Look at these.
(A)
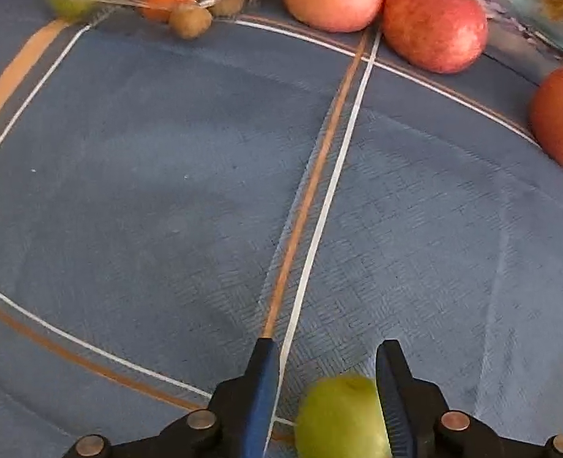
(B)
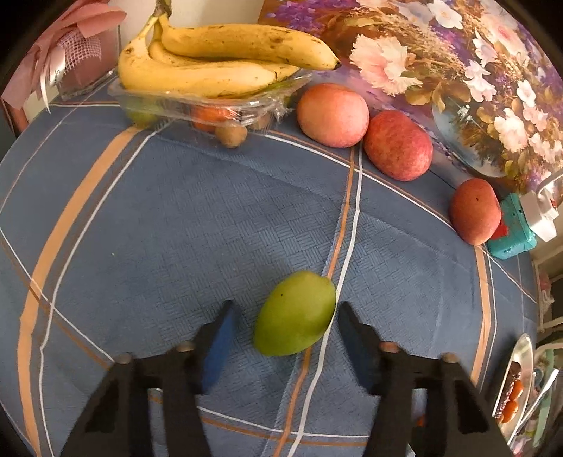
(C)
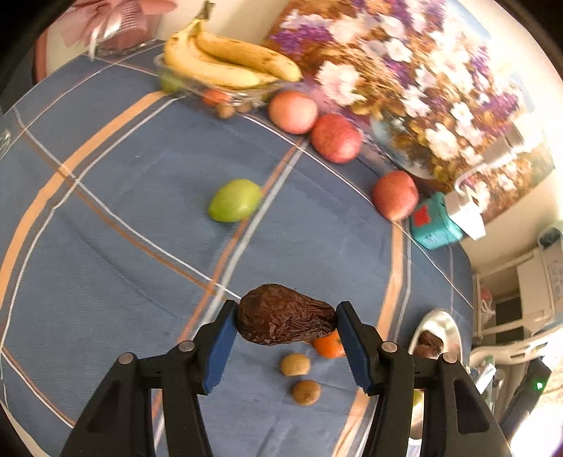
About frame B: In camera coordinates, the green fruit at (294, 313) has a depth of 9.7 cm.
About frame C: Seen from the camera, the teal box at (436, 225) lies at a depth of 29.6 cm.
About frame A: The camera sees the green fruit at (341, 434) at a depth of 10.8 cm.
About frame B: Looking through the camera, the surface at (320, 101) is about 15.3 cm away.
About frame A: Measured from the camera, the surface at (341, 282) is 16.6 cm away.
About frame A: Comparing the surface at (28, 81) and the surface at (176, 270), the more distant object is the surface at (28, 81).
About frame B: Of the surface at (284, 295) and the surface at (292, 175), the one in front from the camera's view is the surface at (284, 295).
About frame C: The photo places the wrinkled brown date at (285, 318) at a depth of 9.6 cm.
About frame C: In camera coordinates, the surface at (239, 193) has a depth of 18.1 cm.
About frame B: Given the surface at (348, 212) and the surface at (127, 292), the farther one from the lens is the surface at (348, 212).
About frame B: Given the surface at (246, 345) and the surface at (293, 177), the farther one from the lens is the surface at (293, 177).
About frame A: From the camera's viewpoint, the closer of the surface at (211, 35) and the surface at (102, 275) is the surface at (102, 275).
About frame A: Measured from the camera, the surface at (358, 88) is 21.2 cm away.
